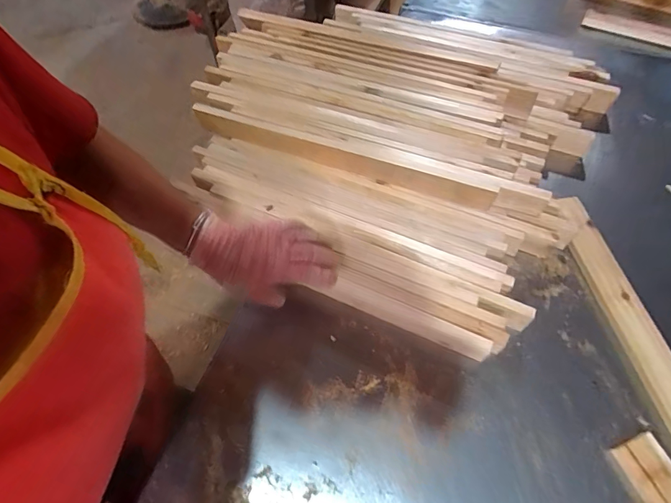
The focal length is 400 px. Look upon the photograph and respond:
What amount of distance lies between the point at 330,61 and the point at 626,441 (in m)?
0.712

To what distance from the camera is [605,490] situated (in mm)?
460

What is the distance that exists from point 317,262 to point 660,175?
2.055ft

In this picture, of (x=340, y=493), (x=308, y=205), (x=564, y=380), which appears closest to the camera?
(x=340, y=493)

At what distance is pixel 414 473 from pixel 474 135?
484 millimetres

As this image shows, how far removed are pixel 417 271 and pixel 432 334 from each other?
8.6cm

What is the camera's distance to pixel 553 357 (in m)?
0.538

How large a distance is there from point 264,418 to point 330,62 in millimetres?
594

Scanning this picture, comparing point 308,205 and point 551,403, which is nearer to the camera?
point 551,403

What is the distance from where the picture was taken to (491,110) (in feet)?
2.119

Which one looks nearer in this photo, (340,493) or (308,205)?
(340,493)

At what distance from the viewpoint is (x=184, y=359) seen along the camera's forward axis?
133.5 centimetres

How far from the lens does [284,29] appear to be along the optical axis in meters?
0.780

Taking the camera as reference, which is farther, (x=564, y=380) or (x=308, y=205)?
(x=308, y=205)

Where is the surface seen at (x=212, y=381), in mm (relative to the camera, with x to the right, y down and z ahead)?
(-161, 171, 525)

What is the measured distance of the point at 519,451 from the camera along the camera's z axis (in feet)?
1.602

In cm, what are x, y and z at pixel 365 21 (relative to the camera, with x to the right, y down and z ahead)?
(6.4, -50.0, 86.9)

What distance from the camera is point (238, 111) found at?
26.19 inches

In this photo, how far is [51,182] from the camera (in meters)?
0.244

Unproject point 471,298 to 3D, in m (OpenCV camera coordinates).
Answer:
(0.179, 0.062, 0.526)

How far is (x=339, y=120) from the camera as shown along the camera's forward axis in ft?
2.113

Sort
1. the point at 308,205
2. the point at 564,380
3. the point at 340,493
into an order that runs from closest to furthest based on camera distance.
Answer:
the point at 340,493 < the point at 564,380 < the point at 308,205

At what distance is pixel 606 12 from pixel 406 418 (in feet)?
3.377
